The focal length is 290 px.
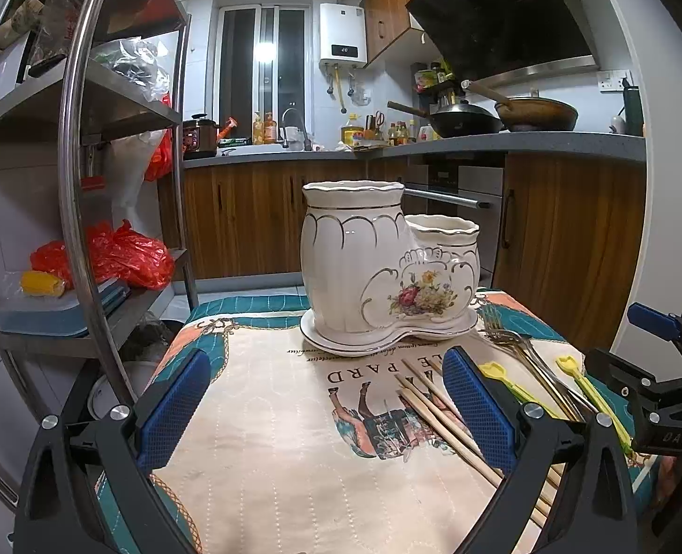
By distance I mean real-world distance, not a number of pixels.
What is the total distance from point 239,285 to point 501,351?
1.58 metres

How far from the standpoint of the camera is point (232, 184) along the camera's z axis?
4.699ft

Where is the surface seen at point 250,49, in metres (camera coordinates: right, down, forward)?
(-0.691, -1.816, 1.698)

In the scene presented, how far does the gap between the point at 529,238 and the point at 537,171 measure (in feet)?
0.52

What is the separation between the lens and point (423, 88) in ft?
4.99

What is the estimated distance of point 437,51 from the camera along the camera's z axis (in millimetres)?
1290

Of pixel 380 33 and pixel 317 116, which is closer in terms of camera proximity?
pixel 380 33

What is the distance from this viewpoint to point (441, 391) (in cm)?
21.4

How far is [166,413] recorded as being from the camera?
6.8 cm

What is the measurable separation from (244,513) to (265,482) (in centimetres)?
2.5

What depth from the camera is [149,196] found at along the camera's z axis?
122.3 cm

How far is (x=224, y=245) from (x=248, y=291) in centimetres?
30.3

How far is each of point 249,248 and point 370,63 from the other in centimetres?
159.5

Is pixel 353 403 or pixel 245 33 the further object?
pixel 245 33

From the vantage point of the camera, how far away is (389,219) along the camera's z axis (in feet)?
0.70

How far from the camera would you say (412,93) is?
1.75 meters

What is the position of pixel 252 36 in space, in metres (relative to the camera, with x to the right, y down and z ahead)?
(-0.680, -1.945, 1.653)

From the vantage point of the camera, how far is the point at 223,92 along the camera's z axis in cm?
177.4

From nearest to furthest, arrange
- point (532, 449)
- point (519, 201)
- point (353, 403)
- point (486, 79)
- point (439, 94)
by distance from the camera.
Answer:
point (532, 449)
point (353, 403)
point (519, 201)
point (486, 79)
point (439, 94)

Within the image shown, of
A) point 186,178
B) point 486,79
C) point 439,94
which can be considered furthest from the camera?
point 439,94

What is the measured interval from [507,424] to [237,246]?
1.63 metres

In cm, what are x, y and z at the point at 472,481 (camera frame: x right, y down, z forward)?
(8.1, 12.3, 12.9)

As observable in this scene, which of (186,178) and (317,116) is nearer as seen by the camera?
(186,178)
